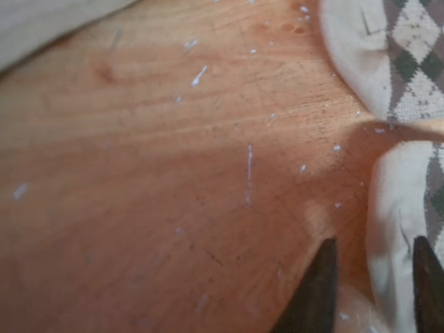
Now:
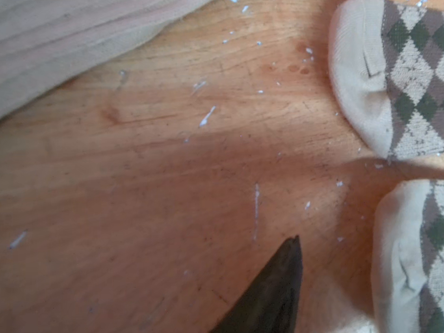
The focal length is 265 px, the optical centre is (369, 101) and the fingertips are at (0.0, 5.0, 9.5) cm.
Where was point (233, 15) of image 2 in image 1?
out of view
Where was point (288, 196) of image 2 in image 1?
[283, 158]
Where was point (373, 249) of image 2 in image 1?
[368, 215]
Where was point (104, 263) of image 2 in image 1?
[101, 217]
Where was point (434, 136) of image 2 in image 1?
[440, 97]
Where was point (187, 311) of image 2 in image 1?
[180, 269]
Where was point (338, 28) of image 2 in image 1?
out of view
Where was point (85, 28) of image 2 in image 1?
out of view
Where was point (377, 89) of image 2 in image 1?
[376, 47]
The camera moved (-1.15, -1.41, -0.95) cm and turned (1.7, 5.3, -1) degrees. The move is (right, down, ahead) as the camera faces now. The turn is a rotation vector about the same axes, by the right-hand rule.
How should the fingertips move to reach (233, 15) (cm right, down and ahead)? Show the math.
Match in image 1: out of view, so can't triangulate
Depth ≈ 12.3 cm
Right of the camera ≈ -6.3 cm
Down from the camera ≈ -3.7 cm
Offset = (right, down, depth) − fingertips = (-6.3, -3.7, 12.3) − (0.0, 5.0, 9.5) = (-6.3, -8.7, 2.8) cm
Between the fingers? no
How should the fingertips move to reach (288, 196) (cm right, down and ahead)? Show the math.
Match in image 1: (283, 158)
Lens distortion: small
With the camera's turn undone = (283, 158) rotated by (-1.7, -5.3, 1) degrees = (253, 167)
Shift in x = 253 − 288 = -35 px
Pixels from centre = 253 − 369 = -116 px
Depth = (focal length × move right − pixels from centre × move ahead) ÷ shift = (265 × (-1.15) − (-116) × (-0.95)) ÷ (-35) = (-304.75 − 110.2) ÷ (-35) = -414.95 ÷ (-35) = 11.9 cm
Right of the camera ≈ -3.6 cm
Down from the camera ≈ 4.0 cm
Offset = (right, down, depth) − fingertips = (-3.6, 4.0, 11.9) − (0.0, 5.0, 9.5) = (-3.6, -1.0, 2.4) cm
Between the fingers? no
